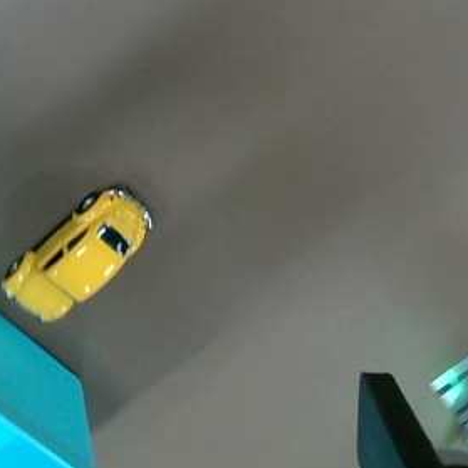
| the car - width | 5.1 cm |
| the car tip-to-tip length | 10.7 cm |
